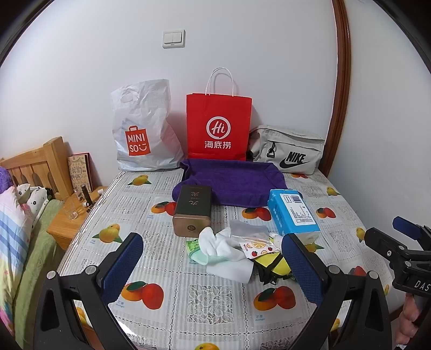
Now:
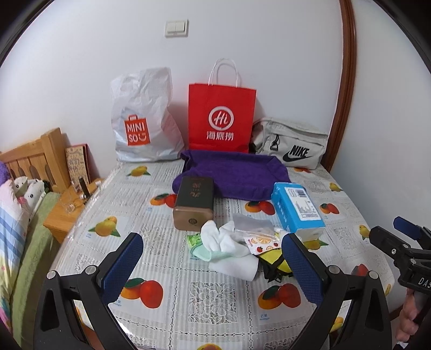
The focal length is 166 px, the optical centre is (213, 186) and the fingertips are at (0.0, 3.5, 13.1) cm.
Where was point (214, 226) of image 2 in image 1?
[211, 232]
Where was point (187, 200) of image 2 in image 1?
[186, 207]
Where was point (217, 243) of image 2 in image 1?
[213, 248]
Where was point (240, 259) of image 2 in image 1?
[236, 263]
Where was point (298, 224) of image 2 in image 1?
[293, 229]
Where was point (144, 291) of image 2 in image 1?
[145, 293]
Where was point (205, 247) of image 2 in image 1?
[202, 252]
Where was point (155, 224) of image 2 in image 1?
[156, 231]
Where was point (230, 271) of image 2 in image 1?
[227, 275]
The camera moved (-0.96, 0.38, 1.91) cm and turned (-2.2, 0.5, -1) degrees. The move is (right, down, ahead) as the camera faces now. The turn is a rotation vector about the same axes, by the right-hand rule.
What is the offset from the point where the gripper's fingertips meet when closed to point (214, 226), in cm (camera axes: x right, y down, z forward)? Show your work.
Same point in image 1: (211, 232)
Lens distortion: small
With the camera's turn undone = (211, 232) rotated by (2.2, -0.5, 1) degrees = (209, 225)
Parallax in x = 209 - 214 = -5 px, too small to triangulate
Estimated depth ≈ 28.8 cm
Right of the camera = (x - centre x) * depth / focal length = (214 - 213) * 28.8 / 166 = 0.2 cm
Down from the camera = (y - centre y) * depth / focal length = (226 - 186) * 28.8 / 166 = 6.9 cm
From the fingertips = (right, down, depth) - fingertips = (0.2, 6.9, 28.8) - (0.0, 3.5, 13.1) = (0.2, 3.4, 15.7) cm
Between the fingers? no
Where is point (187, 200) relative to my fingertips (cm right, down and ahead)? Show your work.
Same point in image 1: (186, 207)
Lens distortion: small
With the camera's turn undone = (186, 207) rotated by (2.2, -0.5, 1) degrees = (184, 200)
Parallax in x = 184 - 187 = -3 px, too small to triangulate
Estimated depth ≈ 33.3 cm
Right of the camera = (x - centre x) * depth / focal length = (187 - 213) * 33.3 / 166 = -5.2 cm
Down from the camera = (y - centre y) * depth / focal length = (200 - 186) * 33.3 / 166 = 2.8 cm
From the fingertips = (right, down, depth) - fingertips = (-5.2, 2.8, 33.3) - (0.0, 3.5, 13.1) = (-5.2, -0.7, 20.2) cm
Between the fingers? no
